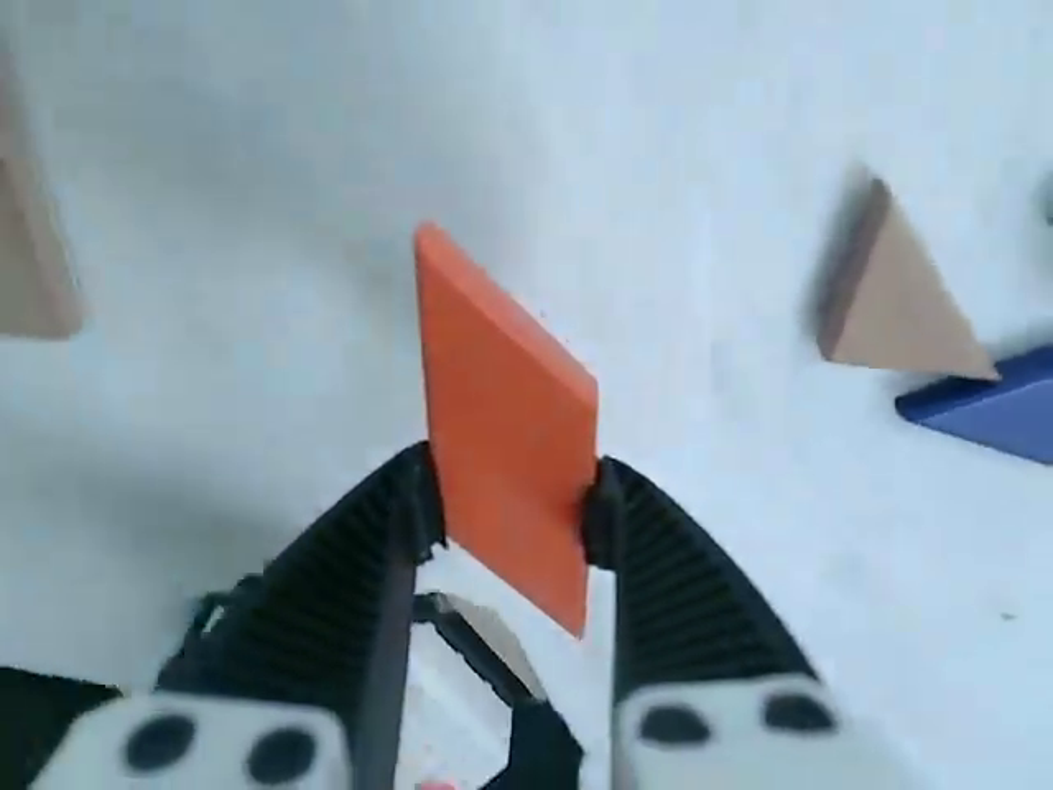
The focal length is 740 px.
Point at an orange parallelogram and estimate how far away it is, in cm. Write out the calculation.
Position in the image: (502, 420)
Edge pixels: (427, 435), (596, 423)
Size in pixels = sqrt((596 - 427)^2 + (435 - 423)^2) = 169 px
Real size: about 2.7 cm
Depth = focal length * real size / size in pixels = 740 * 2.7 / 169 = 11.8 cm
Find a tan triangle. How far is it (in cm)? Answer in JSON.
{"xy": [897, 303], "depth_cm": 13.5}
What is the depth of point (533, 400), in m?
0.109
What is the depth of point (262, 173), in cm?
14.4
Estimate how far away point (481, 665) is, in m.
0.210
